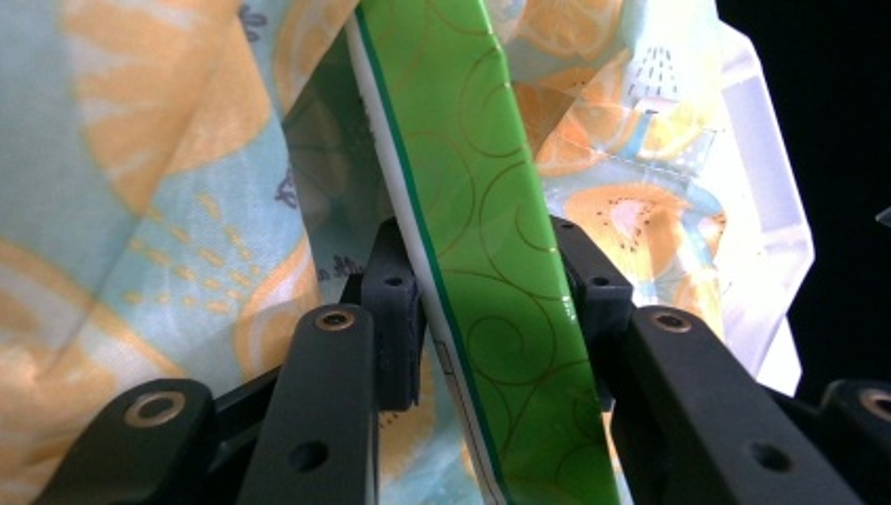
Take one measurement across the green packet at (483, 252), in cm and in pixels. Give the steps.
Physical size ≈ 2.4 cm
Endpoints: (417, 271), (550, 234)
Size in the image = √((550 − 417)² + (271 − 234)²) = 138 px
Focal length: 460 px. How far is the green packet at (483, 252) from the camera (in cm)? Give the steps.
Distance from the camera = focal length × physical size ÷ size in the image = 460 × 2.4 ÷ 138 = 8.0 cm
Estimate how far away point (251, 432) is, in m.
0.065
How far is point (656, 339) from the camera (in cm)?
6.6
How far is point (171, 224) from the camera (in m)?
0.066
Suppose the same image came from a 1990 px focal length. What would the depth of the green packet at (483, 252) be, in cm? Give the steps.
Distance from the camera = focal length × physical size ÷ size in the image = 1990 × 2.4 ÷ 138 = 34.6 cm
